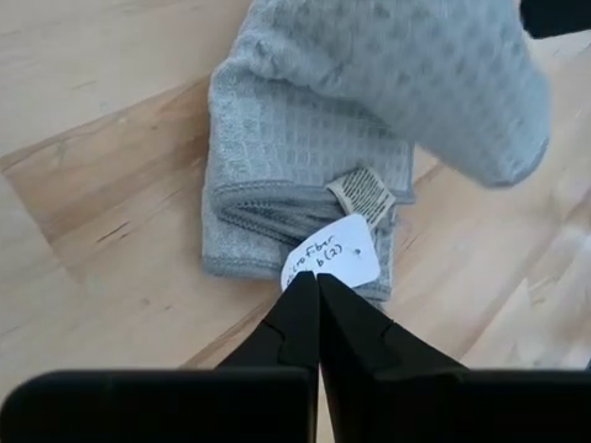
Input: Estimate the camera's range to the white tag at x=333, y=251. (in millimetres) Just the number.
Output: 155
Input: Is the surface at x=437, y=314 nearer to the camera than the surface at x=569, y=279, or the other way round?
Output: surface at x=437, y=314
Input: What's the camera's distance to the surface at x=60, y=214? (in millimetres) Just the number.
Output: 122
